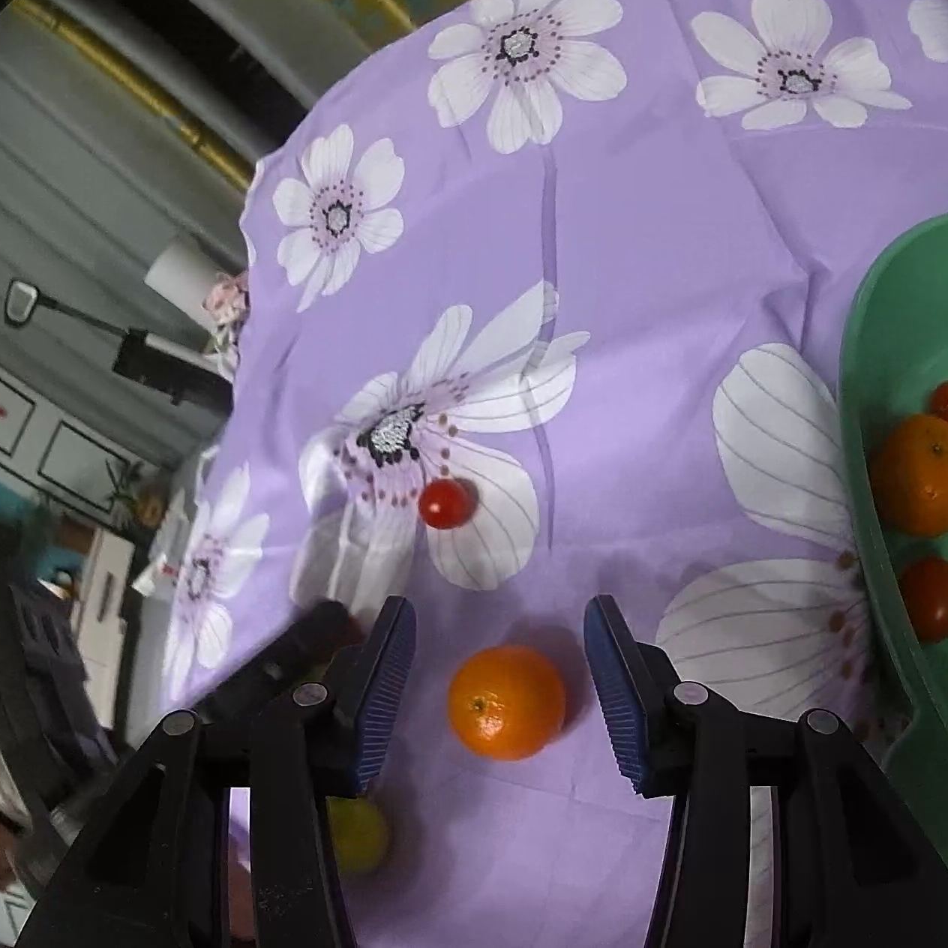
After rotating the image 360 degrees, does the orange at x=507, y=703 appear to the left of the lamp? no
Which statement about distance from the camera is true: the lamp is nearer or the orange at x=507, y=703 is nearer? the orange is nearer
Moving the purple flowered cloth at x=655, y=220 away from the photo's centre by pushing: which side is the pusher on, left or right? left
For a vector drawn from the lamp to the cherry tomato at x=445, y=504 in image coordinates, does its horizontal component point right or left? right
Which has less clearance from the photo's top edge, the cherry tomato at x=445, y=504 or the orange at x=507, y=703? the cherry tomato
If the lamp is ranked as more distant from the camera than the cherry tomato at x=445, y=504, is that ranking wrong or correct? correct
